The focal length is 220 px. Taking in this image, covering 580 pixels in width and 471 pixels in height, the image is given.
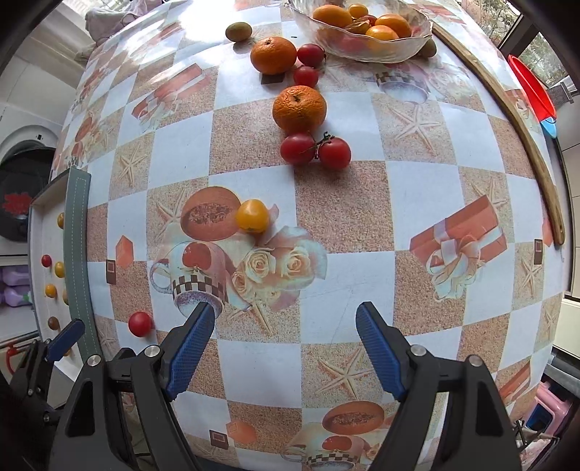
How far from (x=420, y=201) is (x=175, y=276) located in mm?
194

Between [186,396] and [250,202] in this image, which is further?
[186,396]

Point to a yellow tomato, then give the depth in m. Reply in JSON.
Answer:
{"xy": [252, 216], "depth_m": 0.137}

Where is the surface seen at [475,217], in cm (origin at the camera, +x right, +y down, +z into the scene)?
(14.8, -2.3, 12.5)

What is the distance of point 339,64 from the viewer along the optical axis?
0.141 metres

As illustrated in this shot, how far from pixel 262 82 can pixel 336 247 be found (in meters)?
0.151

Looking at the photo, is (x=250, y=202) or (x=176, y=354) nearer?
(x=176, y=354)

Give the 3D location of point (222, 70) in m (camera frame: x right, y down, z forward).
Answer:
(-0.060, -0.171, 0.159)

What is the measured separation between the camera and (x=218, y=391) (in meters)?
0.159

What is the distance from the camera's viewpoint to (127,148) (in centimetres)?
17.6

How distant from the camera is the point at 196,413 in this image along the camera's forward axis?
0.533ft

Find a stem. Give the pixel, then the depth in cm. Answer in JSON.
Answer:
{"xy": [327, 137], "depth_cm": 12.6}

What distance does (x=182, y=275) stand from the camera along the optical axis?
163 millimetres

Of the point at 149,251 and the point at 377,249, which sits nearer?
the point at 377,249

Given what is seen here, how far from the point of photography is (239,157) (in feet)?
0.508

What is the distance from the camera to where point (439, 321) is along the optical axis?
13.1cm

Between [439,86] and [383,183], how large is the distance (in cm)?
12.8

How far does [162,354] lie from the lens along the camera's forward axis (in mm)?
69

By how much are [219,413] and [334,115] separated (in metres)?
0.272
